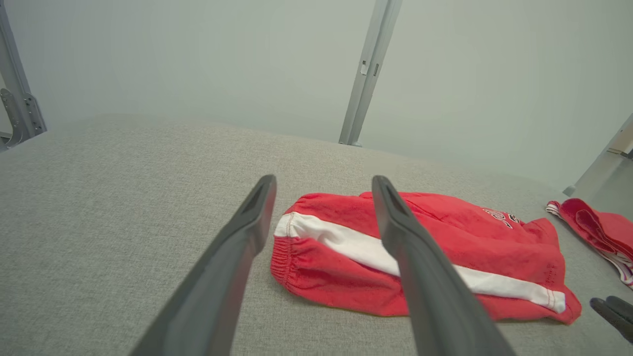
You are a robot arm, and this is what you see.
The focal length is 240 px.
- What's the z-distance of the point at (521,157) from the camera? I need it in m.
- Approximately 0.897 m.
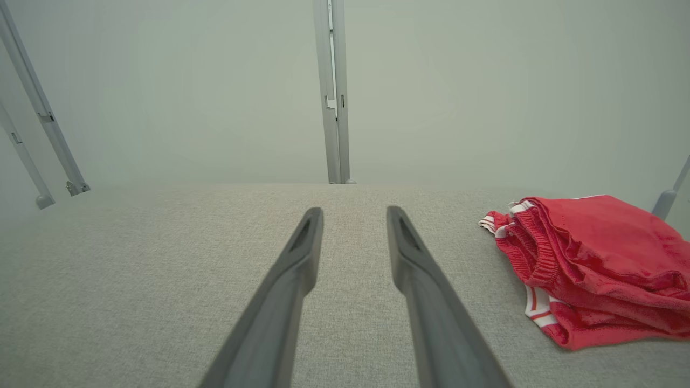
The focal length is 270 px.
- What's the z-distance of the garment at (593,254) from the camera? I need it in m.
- Approximately 0.209 m.
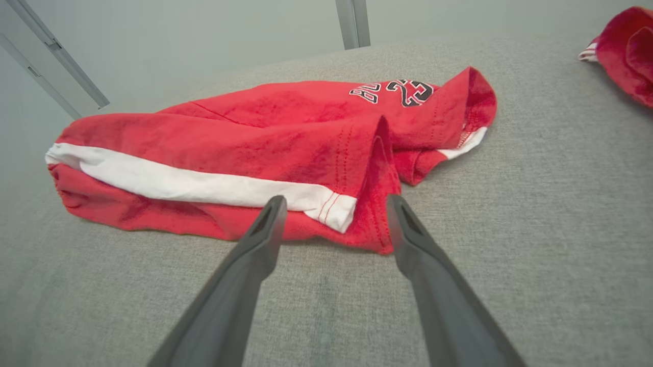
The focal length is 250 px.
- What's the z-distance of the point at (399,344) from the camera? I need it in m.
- Approximately 0.117 m.
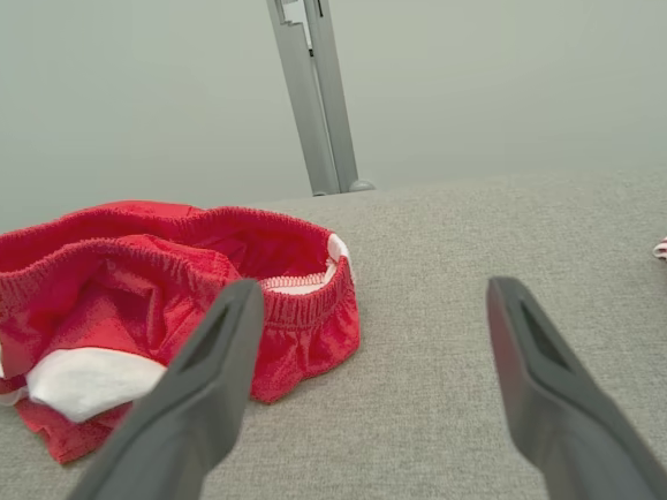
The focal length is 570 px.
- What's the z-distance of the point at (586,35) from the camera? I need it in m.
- Approximately 0.680 m.
